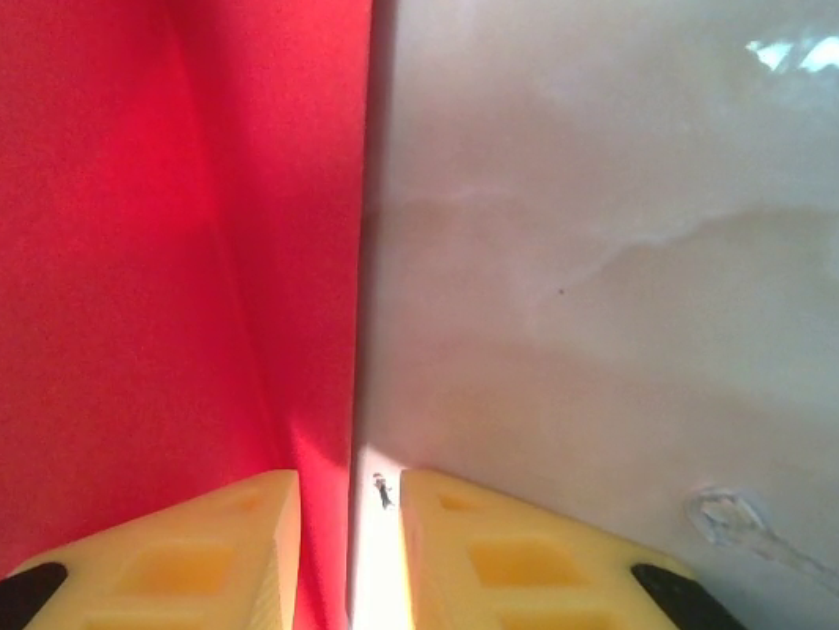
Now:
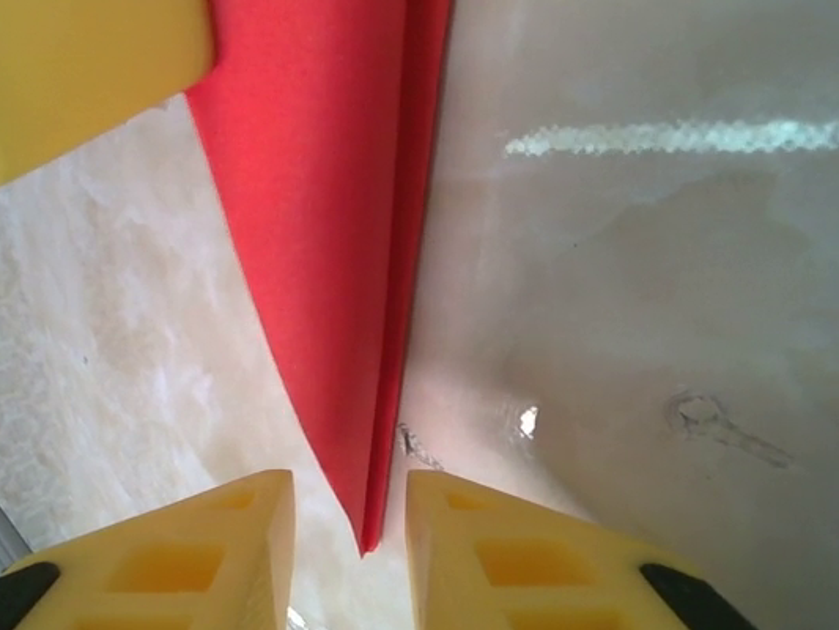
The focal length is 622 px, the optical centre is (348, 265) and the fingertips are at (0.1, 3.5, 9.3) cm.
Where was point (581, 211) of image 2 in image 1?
[567, 251]
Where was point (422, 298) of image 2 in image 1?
[379, 341]
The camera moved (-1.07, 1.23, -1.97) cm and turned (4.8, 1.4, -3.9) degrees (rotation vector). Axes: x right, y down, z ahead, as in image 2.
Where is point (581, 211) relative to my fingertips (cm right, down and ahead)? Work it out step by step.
Same point in image 1: (567, 251)
Lens distortion: small
Without the rotation = (567, 251) rotated by (-4.8, -1.4, 3.9) degrees = (549, 317)
Parallax in y = 317 - 211 = 106 px
Pixels from centre = 317 - 265 = 52 px
Depth = (focal length × move down - pixels from centre × move ahead) / parallax = (622 × 1.23 - 52 × (-1.97)) / 106 = (765.06 - (-102.44)) / 106 = 867.5 / 106 = 8.2 cm
Right of the camera = (x - centre x) × depth / focal length = (581 - 348) × 8.2 / 622 = 3.1 cm
Down from the camera = (y - centre y) × depth / focal length = (211 - 265) × 8.2 / 622 = -0.7 cm
Offset = (right, down, depth) - fingertips = (3.1, -0.7, 8.2) - (0.1, 3.5, 9.3) = (3.0, -4.2, -1.1) cm
Is that point where the fingertips would close? no
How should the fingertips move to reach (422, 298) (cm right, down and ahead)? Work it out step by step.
Same point in image 1: (379, 341)
Lens distortion: small
Without the rotation = (379, 341) rotated by (-4.8, -1.4, 3.9) degrees = (357, 396)
Parallax in y = 396 - 298 = 98 px
Pixels from centre = 396 - 265 = 131 px
Depth = (focal length × move down - pixels from centre × move ahead) / parallax = (622 × 1.23 - 131 × (-1.97)) / 98 = (765.06 - (-258.07)) / 98 = 1023.13 / 98 = 10.4 cm
Right of the camera = (x - centre x) × depth / focal length = (422 - 348) × 10.4 / 622 = 1.2 cm
Down from the camera = (y - centre y) × depth / focal length = (298 - 265) × 10.4 / 622 = 0.6 cm
Offset = (right, down, depth) - fingertips = (1.2, 0.6, 10.4) - (0.1, 3.5, 9.3) = (1.1, -2.9, 1.1) cm
Is that point where the fingertips would close? no
